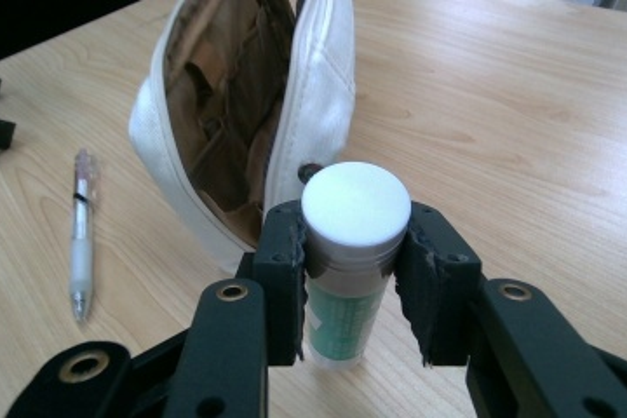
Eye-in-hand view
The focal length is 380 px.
Operator: If something moved straight from the lens to each object at the same pace, which trip, to the pouch or the white cap located at x=354, y=253, would be quicker?
Robot: the white cap
Operator: Is the claim 'the pouch is nearer the camera than the white cap located at x=354, y=253' true?
Robot: no
Operator: To pass between the white cap located at x=354, y=253 and the pouch without going around either, which side of the white cap located at x=354, y=253 should the fingers skim past, left or right?
Robot: left
Operator: To put the white cap located at x=354, y=253 on the opposite side of the pouch in the camera's view, should it be moved right or left?
Robot: left
